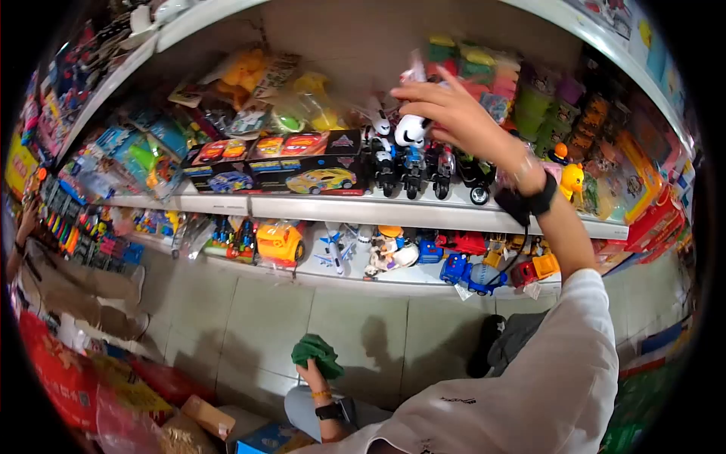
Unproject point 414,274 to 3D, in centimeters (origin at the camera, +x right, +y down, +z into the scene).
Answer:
(19.8, 18.2, 76.6)

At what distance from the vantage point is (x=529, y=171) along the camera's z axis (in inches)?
8.69

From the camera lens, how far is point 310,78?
1.481ft

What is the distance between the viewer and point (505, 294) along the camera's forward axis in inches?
34.48

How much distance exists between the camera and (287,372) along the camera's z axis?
2.575ft

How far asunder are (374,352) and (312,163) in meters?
0.744

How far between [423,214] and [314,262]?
491 mm

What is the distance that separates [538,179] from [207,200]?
69.5 cm

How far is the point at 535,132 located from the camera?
18.73 inches

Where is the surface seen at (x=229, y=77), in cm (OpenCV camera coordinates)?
(-27.7, -31.4, 37.8)

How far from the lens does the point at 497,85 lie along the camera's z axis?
33.9 centimetres

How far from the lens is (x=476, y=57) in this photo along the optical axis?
0.306 m

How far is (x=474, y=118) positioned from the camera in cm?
22.7

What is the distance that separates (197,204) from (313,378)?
0.544m

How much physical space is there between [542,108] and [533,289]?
2.105 ft

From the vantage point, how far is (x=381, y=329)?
0.845 m

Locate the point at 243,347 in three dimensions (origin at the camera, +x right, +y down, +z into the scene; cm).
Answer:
(-49.6, 55.2, 82.3)
